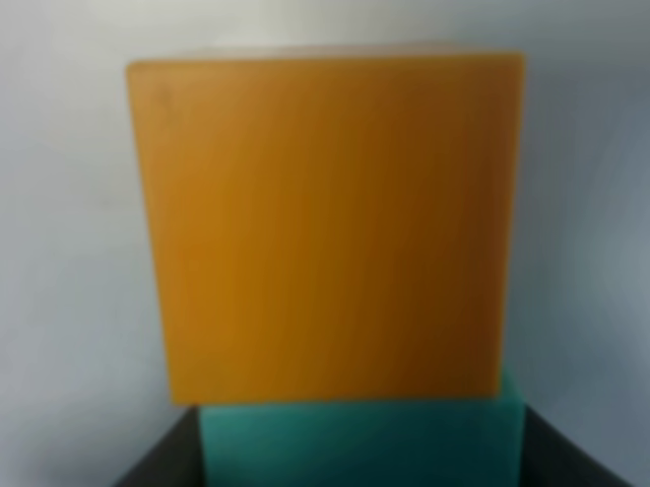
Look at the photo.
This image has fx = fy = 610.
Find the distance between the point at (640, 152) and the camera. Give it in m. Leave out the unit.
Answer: 0.114
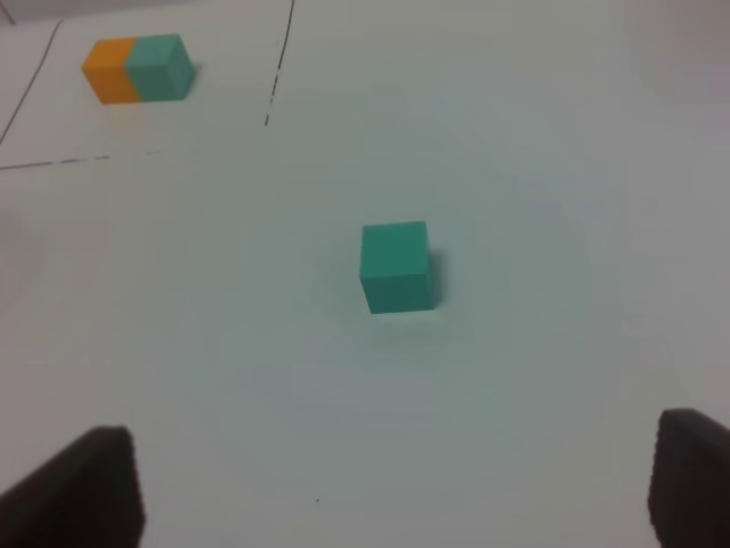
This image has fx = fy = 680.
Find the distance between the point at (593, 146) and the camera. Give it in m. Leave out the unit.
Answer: 0.493
